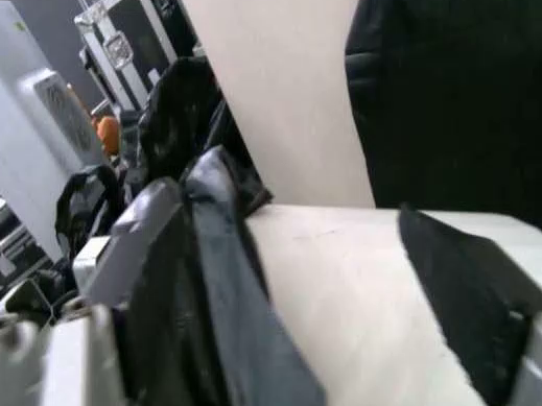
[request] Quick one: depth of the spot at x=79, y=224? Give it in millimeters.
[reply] 1137 mm
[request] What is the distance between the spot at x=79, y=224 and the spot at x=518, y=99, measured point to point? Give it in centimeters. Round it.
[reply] 121 cm
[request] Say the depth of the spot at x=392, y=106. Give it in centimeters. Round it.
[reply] 44 cm
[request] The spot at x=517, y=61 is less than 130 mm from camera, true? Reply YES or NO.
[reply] NO
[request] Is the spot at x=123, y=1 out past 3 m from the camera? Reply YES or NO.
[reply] NO
